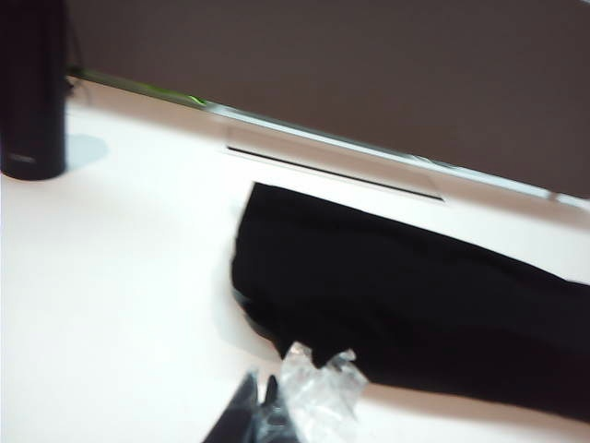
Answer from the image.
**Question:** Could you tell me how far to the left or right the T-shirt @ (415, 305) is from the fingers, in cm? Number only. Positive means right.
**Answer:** 12.1

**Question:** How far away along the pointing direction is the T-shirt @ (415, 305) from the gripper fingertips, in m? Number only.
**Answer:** 0.268

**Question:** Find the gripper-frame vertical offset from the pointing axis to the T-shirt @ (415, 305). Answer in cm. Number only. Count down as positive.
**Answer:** 19.9

